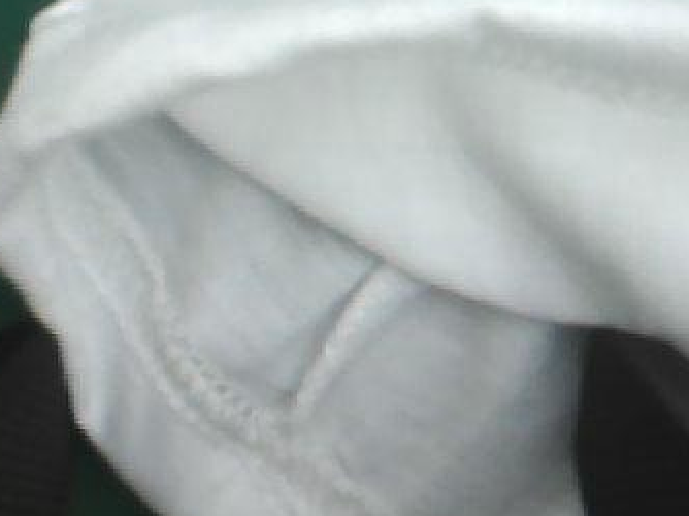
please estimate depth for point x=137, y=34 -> 10.7 cm.
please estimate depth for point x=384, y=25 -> 10.4 cm.
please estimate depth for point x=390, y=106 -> 10.9 cm.
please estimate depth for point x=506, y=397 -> 12.4 cm.
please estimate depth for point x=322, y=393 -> 12.2 cm.
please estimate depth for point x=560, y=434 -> 12.7 cm.
